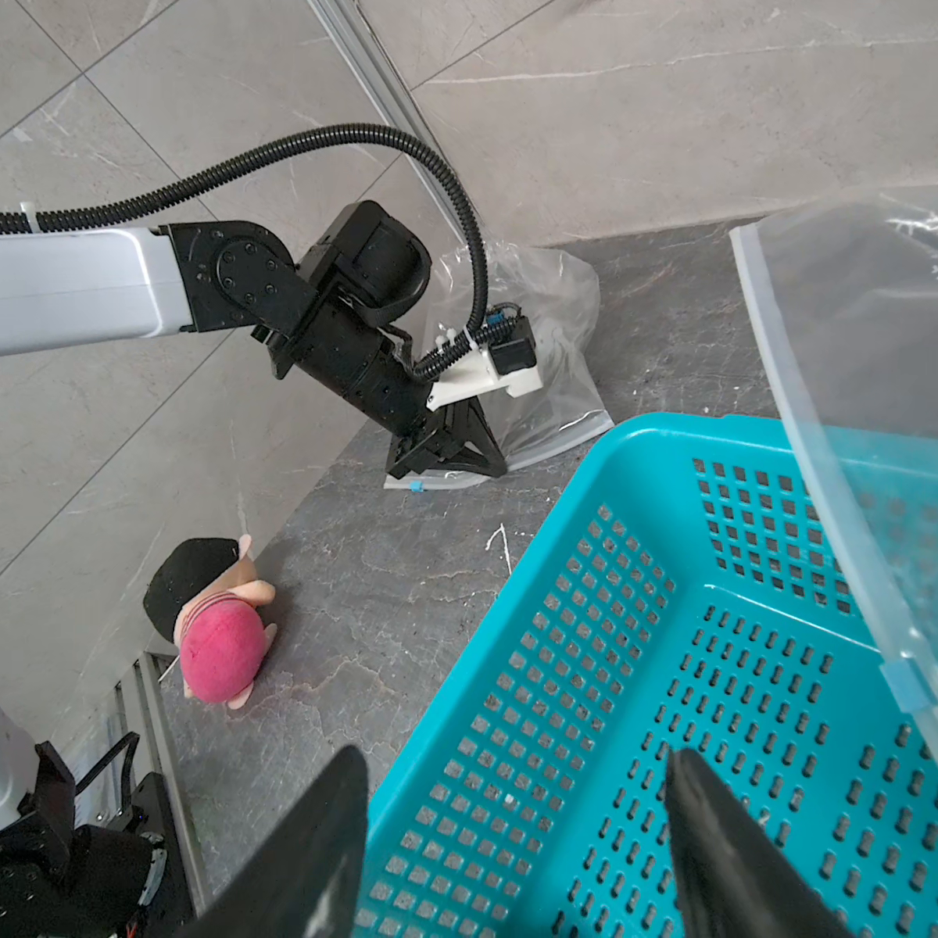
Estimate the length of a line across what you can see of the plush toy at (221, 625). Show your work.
Actual size ≈ 17.1 cm
Edge pixels: (183, 543), (251, 690)
Apparent size = √((251 − 183)² + (690 − 543)²) = 162 px
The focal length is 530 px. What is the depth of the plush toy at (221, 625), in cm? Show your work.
Depth = focal length × actual size / apparent size = 530 × 17.1 / 162 = 55.9 cm
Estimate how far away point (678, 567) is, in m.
0.312
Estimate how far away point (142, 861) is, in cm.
40.7
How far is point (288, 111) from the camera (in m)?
0.657
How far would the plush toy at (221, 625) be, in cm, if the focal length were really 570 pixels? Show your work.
Depth = focal length × actual size / apparent size = 570 × 17.1 / 162 = 60.2 cm
